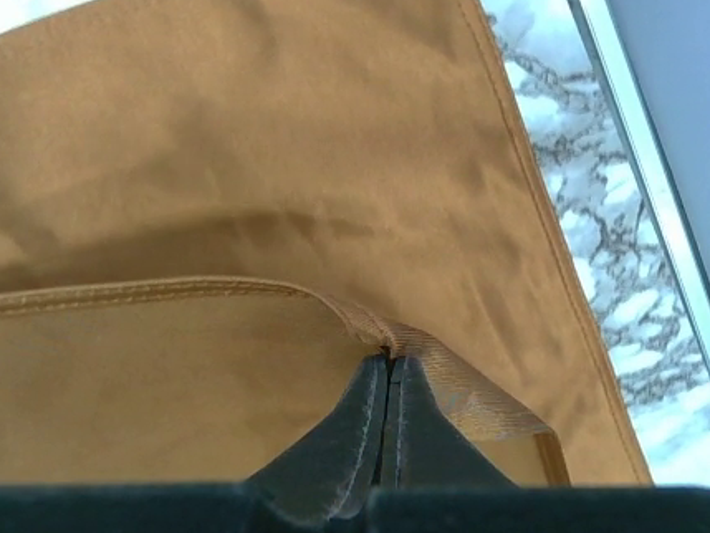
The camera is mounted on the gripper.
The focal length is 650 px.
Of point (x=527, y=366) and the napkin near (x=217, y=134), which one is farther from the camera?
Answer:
point (x=527, y=366)
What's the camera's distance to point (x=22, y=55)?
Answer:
around 19.6cm
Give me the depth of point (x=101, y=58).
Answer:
around 20.0cm
